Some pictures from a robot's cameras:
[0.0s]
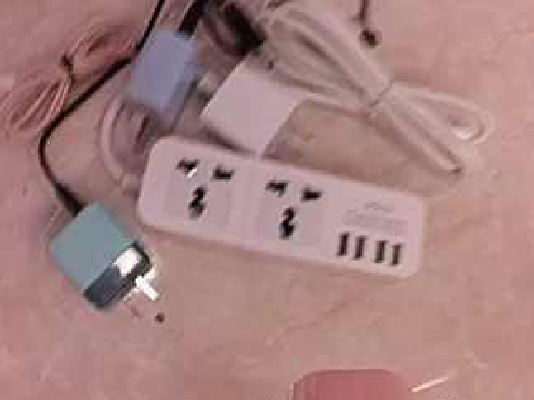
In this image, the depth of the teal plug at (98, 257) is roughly 11.6 inches.
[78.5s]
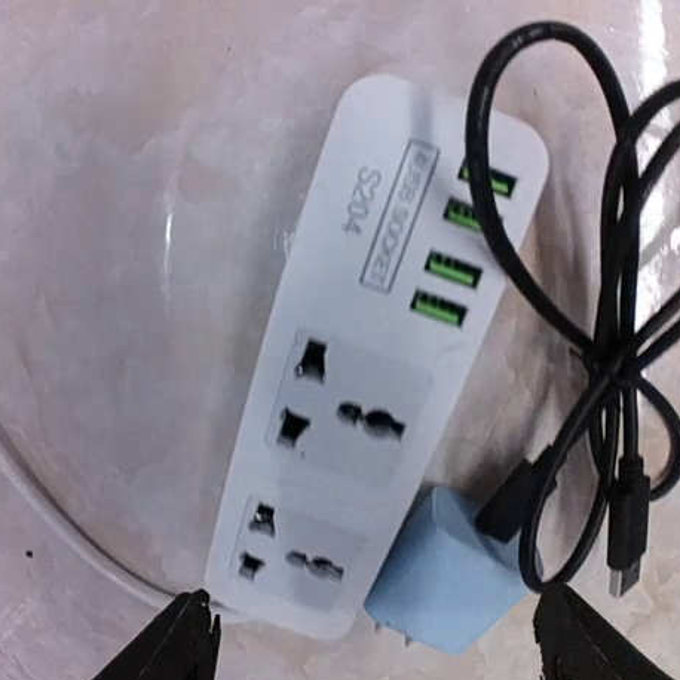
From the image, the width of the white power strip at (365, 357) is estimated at 1.9 inches.
